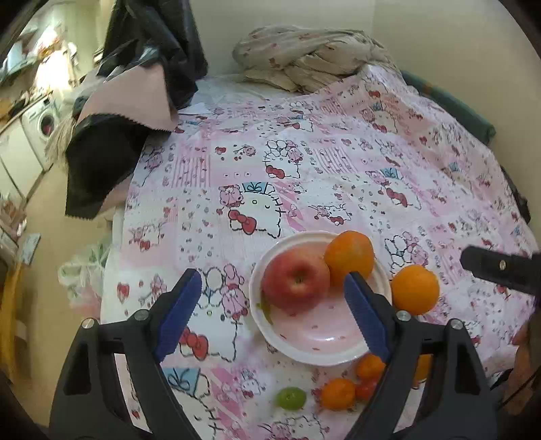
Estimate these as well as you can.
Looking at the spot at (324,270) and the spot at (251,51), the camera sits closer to the spot at (324,270).
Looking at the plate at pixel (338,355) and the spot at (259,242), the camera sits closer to the plate at pixel (338,355).
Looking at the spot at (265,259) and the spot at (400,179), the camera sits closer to the spot at (265,259).
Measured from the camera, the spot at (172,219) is 0.334 m away.
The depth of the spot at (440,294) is 0.258 m.
